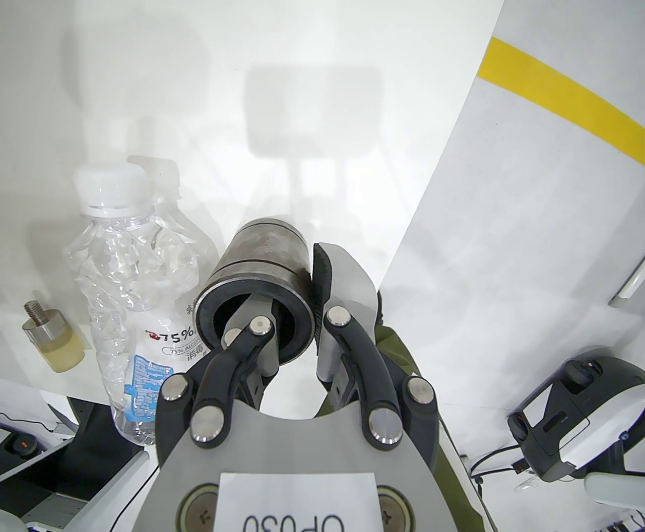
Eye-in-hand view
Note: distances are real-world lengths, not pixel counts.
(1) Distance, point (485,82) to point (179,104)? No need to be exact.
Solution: ~82 cm
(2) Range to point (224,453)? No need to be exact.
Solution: ~6 cm
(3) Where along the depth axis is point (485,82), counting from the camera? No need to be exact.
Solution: ~57 cm
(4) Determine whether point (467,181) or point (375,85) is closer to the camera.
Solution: Point (375,85)
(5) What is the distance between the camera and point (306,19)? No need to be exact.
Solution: ~10 cm
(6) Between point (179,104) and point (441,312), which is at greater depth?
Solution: Point (441,312)
